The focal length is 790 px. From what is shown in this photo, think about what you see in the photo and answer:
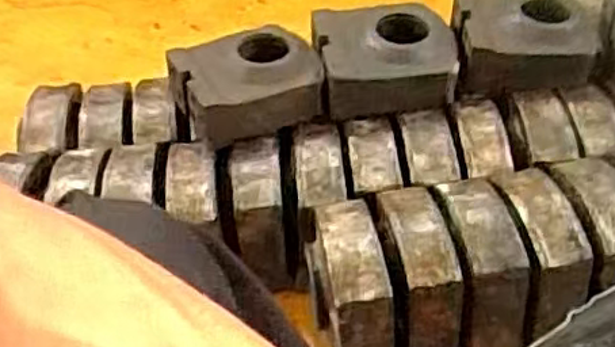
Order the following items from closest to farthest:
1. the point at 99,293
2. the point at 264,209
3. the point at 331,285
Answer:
the point at 99,293
the point at 331,285
the point at 264,209

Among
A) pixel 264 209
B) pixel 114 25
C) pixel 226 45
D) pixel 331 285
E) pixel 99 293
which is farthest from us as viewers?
pixel 114 25

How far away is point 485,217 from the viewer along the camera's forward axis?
0.91m

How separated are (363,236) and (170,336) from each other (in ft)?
1.93

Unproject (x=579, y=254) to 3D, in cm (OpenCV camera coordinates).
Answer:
(30.3, 9.0, 87.6)

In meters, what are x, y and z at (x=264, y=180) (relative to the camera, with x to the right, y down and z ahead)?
(-0.054, 0.009, 1.017)

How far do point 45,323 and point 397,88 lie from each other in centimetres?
80.4

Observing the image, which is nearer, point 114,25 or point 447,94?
point 447,94

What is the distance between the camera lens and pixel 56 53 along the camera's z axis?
1612mm

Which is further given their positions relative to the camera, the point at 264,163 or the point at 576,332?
the point at 264,163

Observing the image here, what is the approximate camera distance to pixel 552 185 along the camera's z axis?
36.97 inches

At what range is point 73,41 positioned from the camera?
5.233ft

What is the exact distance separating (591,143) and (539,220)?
185mm

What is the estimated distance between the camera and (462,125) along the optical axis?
1.04 m

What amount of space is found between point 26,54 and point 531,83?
105.2 cm

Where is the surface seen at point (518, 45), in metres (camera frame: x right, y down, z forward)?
(0.285, -0.173, 1.056)

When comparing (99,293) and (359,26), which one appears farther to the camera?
(359,26)

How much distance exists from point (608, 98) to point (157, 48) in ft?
2.97

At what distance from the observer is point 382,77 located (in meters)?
1.04

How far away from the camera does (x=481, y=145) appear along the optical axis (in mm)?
1023

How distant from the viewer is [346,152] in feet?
3.39

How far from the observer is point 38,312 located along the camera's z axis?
291mm

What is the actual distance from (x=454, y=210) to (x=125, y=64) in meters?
0.90
